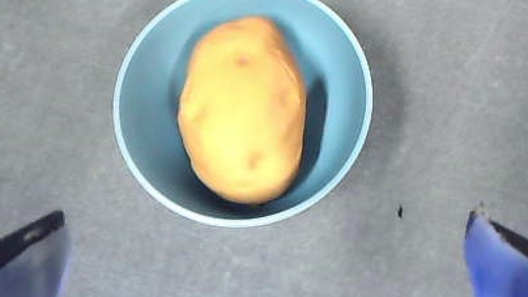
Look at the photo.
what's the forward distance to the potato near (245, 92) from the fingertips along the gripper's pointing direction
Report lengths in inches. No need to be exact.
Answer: 6
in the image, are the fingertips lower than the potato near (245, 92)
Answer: Yep.
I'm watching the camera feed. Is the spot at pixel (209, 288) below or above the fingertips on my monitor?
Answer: Below.
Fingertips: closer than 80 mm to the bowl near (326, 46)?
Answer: Nope.
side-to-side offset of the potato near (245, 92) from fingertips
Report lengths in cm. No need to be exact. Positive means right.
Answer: -1
